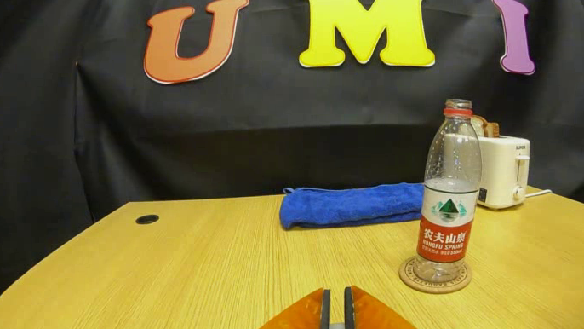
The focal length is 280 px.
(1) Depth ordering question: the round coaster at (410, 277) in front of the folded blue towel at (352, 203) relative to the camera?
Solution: Yes
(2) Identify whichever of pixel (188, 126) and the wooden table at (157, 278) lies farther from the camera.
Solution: Pixel (188, 126)
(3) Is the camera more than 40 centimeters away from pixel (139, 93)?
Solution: Yes
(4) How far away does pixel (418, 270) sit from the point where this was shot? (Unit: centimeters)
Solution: Approximately 26.2 centimeters
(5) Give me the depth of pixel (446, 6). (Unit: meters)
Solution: Approximately 0.558 meters
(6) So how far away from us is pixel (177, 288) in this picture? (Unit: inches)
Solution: Approximately 10.9 inches
